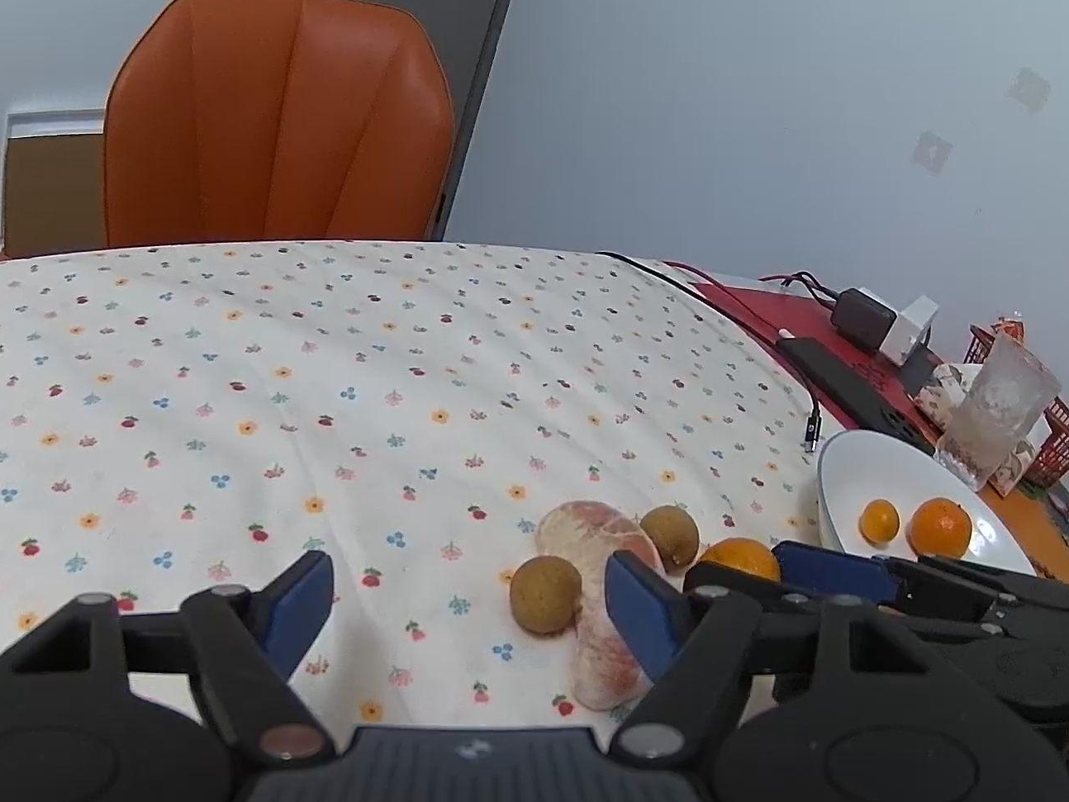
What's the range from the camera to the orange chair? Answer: The distance from the camera to the orange chair comes out to 76.9 centimetres.
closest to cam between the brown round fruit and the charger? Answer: Comparing how far the brown round fruit and the charger are from the camera, the nearer is the brown round fruit.
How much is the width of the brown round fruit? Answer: Edge to edge, the brown round fruit spans 2.5 centimetres.
